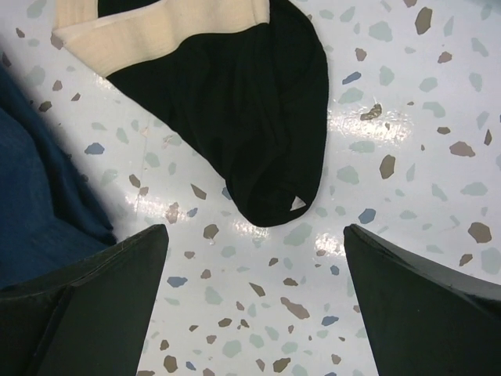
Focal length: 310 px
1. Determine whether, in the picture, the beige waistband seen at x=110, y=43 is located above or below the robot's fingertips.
In the picture, the beige waistband seen at x=110, y=43 is above the robot's fingertips.
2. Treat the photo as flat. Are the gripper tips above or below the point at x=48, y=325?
In the photo, the gripper tips are above the point at x=48, y=325.
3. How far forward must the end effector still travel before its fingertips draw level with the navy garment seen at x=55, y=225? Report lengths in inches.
The navy garment seen at x=55, y=225 lies ahead of the gripper tips, along the gripper axis, by 2.8 inches.
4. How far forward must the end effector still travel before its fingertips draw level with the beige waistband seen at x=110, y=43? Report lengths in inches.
The beige waistband seen at x=110, y=43 lies ahead of the gripper tips, along the gripper axis, by 6.9 inches.
